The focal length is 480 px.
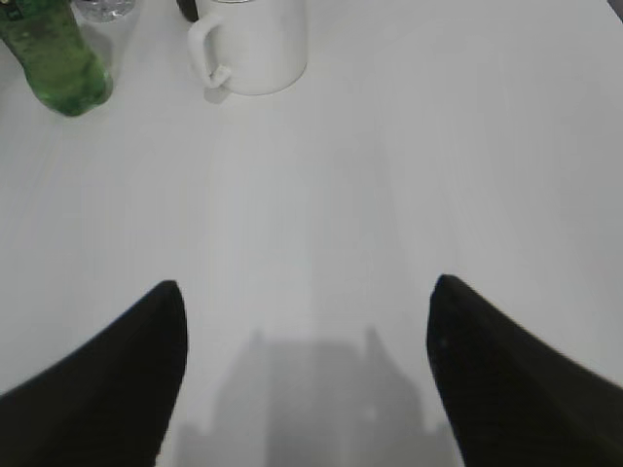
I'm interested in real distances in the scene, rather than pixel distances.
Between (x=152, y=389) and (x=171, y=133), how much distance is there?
0.319 m

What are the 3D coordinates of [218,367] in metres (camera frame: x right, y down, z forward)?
(-0.054, 0.086, 0.272)

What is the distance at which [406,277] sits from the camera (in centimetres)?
29.5

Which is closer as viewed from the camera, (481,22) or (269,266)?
(269,266)

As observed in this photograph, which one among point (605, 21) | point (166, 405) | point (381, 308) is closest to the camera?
point (166, 405)

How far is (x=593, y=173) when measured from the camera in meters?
0.329

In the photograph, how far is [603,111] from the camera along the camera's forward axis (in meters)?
0.362

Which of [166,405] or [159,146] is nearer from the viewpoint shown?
[166,405]

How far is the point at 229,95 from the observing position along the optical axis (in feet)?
1.337

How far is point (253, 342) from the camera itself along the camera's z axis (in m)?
0.278

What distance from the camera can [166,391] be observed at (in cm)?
10.2

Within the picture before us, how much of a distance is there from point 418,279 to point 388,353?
1.98 inches

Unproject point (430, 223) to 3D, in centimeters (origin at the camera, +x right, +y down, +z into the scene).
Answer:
(7.7, 0.5, 31.6)

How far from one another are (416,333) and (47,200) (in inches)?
10.96

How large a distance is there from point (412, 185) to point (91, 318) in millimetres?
226

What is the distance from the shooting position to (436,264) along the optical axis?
0.298m

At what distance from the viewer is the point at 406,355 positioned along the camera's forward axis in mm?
268

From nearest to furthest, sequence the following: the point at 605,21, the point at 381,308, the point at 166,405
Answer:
the point at 166,405
the point at 381,308
the point at 605,21

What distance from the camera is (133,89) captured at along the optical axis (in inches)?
16.68

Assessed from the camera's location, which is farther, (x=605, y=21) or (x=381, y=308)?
(x=605, y=21)

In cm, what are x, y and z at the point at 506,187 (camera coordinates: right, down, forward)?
(13.2, -2.0, 32.8)

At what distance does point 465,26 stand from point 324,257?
0.878 ft

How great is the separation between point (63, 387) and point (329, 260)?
23.6cm
